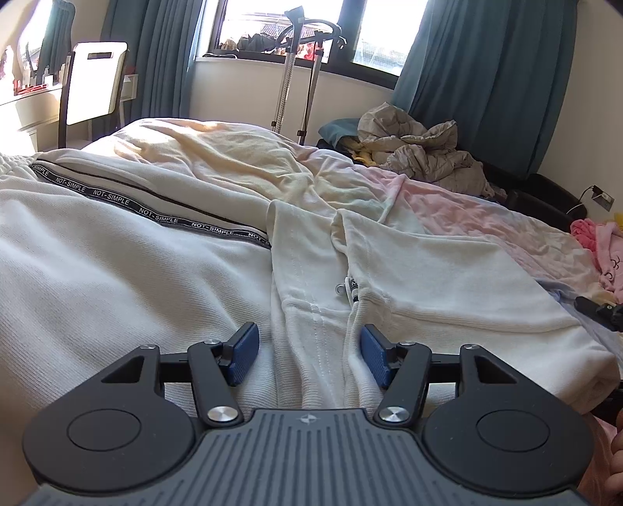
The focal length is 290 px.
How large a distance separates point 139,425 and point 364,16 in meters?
2.00

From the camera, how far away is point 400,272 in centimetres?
23.3

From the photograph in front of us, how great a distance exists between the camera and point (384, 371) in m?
0.10

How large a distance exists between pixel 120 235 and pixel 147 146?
0.30m

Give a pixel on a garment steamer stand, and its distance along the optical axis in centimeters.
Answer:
(286, 78), 115.6 centimeters

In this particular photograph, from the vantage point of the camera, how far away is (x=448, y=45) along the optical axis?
118.8 centimetres

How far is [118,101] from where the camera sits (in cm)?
97.7

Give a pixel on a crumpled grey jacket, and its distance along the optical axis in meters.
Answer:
[421,152], 1.145 meters

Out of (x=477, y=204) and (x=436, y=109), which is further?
(x=436, y=109)

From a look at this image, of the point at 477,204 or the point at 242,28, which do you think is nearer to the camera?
the point at 477,204

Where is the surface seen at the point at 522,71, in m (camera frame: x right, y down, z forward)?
(1.380, -1.219, 1.194)

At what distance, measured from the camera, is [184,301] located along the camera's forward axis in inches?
5.66

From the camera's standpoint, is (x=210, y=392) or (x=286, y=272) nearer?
(x=210, y=392)

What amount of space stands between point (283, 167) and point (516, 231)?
554mm

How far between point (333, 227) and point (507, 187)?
198.3 centimetres

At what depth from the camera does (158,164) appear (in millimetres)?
348

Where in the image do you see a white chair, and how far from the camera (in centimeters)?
[95, 84], 78.8 centimeters

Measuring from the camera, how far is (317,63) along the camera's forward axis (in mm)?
1085

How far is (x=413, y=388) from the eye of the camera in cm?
7.2

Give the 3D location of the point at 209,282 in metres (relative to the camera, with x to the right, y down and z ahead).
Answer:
(-0.057, 0.013, 0.162)
